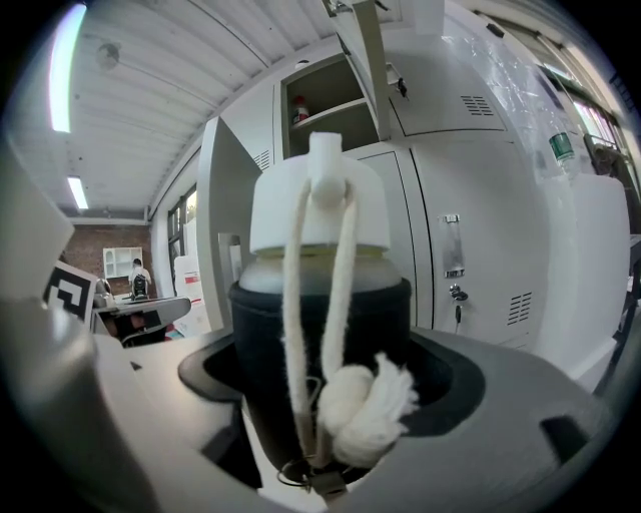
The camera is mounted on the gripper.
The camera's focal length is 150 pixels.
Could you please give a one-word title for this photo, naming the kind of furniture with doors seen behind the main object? Lockers
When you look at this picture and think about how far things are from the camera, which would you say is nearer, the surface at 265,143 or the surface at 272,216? the surface at 272,216
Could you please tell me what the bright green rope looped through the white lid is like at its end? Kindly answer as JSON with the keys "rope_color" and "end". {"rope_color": "white or cream, not bright green", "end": "knotted, with a frayed tuft"}
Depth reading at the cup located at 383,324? roughly 5.9 centimeters
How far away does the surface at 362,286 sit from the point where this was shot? roughly 6.4 centimeters
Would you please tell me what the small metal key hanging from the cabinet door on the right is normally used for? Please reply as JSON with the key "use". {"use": "locking and unlocking the cabinet door"}
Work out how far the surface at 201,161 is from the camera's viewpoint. roughly 12.3 centimeters
